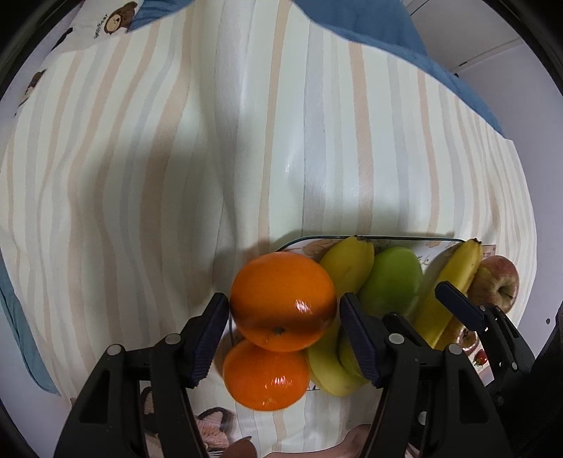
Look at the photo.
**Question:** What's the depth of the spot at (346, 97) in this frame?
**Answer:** 5.5 in

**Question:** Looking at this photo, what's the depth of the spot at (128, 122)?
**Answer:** 4.7 in

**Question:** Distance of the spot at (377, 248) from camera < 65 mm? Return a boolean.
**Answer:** false

